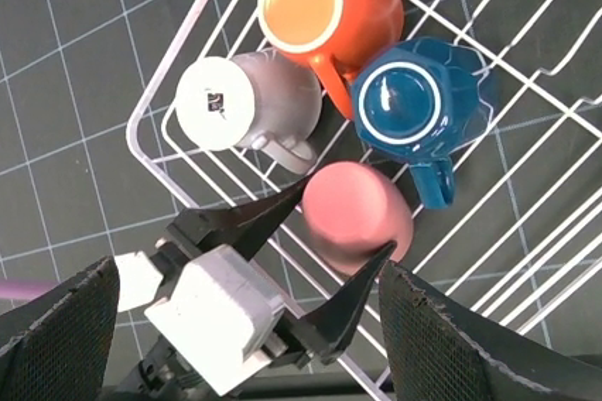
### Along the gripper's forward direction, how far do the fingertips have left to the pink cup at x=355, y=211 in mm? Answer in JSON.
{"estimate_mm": 133}

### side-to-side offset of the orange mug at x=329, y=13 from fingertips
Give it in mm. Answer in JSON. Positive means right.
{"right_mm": 46}

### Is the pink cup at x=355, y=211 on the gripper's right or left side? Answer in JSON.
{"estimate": "right"}

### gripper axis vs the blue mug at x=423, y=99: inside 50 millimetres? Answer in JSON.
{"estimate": false}

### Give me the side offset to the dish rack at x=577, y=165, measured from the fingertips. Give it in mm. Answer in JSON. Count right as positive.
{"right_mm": 229}

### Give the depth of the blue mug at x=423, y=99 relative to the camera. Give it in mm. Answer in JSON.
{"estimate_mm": 309}

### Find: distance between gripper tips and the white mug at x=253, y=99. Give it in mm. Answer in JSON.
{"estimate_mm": 244}

